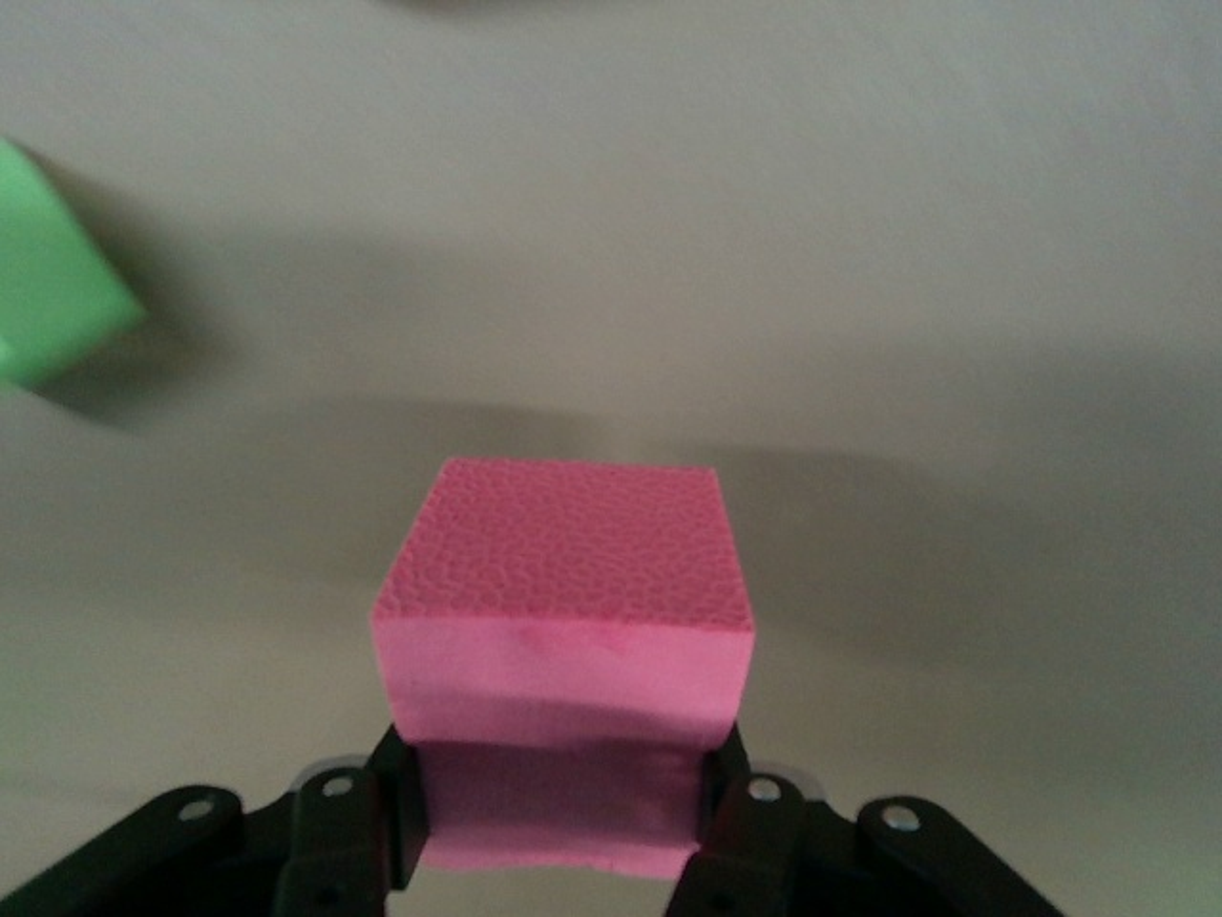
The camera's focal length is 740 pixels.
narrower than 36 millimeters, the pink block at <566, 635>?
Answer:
no
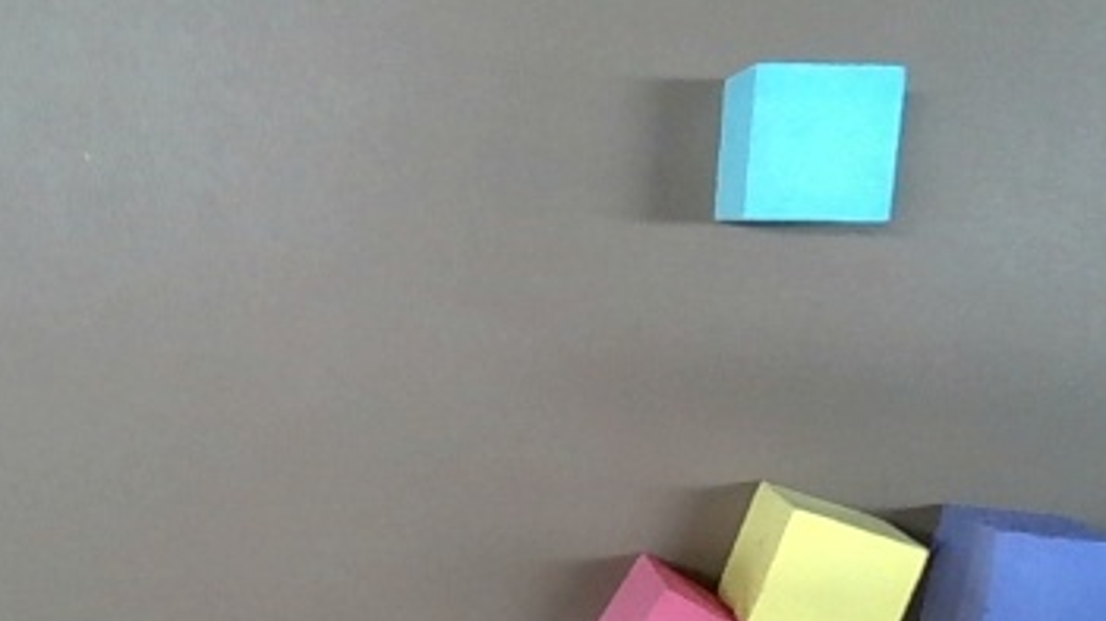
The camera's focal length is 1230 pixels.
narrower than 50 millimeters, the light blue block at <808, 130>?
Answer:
no
